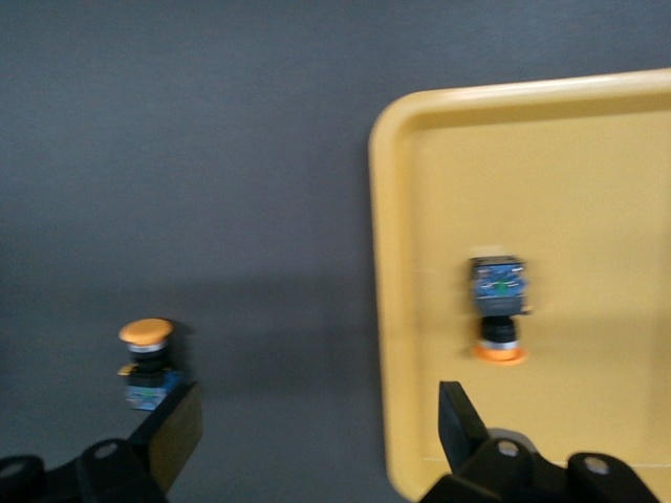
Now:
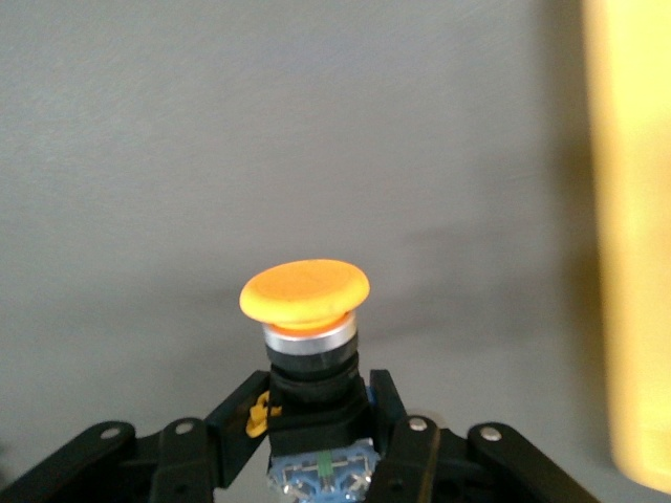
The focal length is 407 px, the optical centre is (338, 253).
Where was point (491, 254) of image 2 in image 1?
[318, 306]
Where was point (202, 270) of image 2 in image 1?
[132, 277]
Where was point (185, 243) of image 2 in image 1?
[124, 258]
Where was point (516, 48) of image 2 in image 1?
[342, 177]
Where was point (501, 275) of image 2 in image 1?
[324, 321]
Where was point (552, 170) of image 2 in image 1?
[361, 258]
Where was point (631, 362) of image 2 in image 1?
[391, 399]
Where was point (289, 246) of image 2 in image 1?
[188, 273]
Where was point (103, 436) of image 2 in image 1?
on the gripper
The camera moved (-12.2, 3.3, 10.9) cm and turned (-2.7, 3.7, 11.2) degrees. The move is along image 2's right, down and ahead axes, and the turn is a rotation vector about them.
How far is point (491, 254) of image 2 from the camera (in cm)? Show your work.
Match in image 1: (318, 306)
Lens distortion: small
Without the rotation = (318, 306) rotated by (2.7, -3.7, -11.2) degrees = (301, 292)
Parallax in x = 301 - 491 = -190 px
Pixels from centre = 301 - 338 = -37 px
Depth = (focal length * move right - pixels from centre * move ahead) / parallax = (407 * (-12.2) - (-37) * 10.9) / (-190) = (-4965.4 - (-403.3)) / (-190) = -4562.1 / (-190) = 24.0 cm
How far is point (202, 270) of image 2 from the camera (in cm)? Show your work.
Match in image 1: (132, 277)
Lens distortion: small
Without the rotation = (132, 277) rotated by (2.7, -3.7, -11.2) degrees = (106, 302)
Parallax in x = 106 - 202 = -96 px
Pixels from centre = 106 - 338 = -232 px
Depth = (focal length * move right - pixels from centre * move ahead) / parallax = (407 * (-12.2) - (-232) * 10.9) / (-96) = (-4965.4 - (-2528.8)) / (-96) = -2436.6 / (-96) = 25.4 cm
